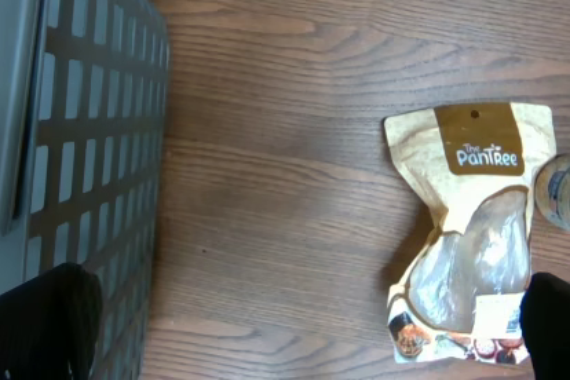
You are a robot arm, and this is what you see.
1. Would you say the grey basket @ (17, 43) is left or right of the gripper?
Hmm, left.
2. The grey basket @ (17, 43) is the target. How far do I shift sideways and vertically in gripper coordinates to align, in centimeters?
The gripper should go 8.5 centimeters to the left and 3.8 centimeters up.
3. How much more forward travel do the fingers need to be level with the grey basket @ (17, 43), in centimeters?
5.8 centimeters ahead.
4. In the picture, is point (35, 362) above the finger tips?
No.
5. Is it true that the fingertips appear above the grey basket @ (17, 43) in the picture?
No.
